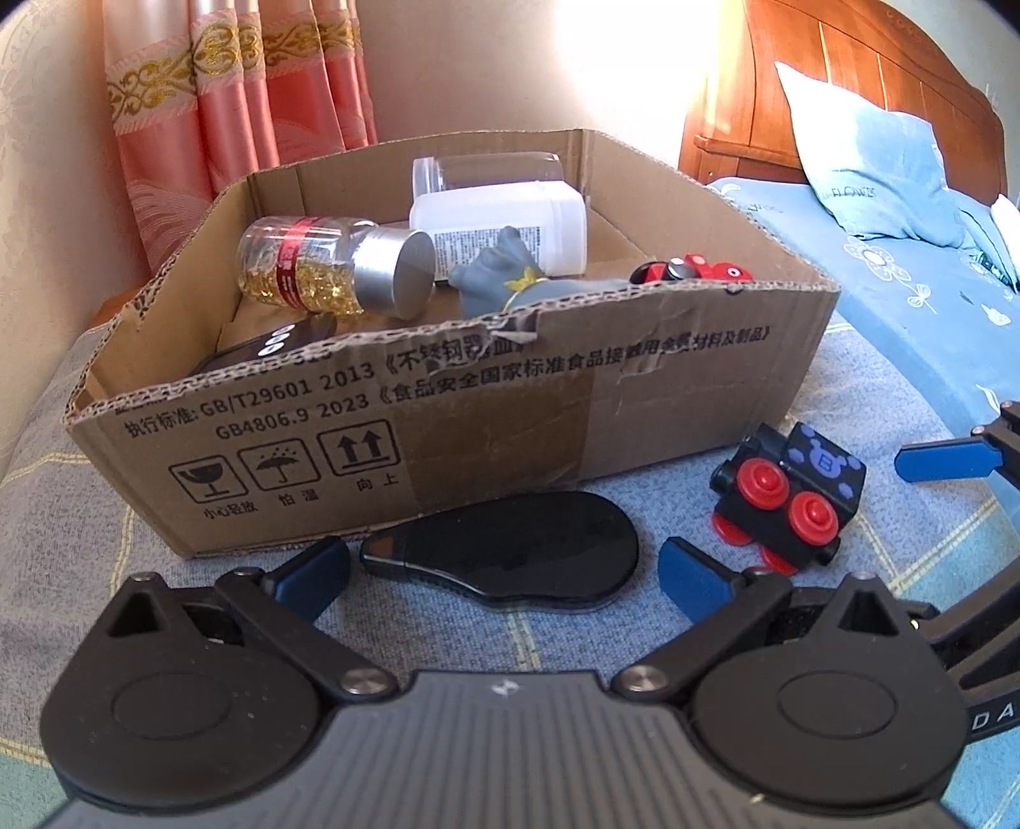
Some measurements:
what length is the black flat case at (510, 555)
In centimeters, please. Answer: 8.7cm.
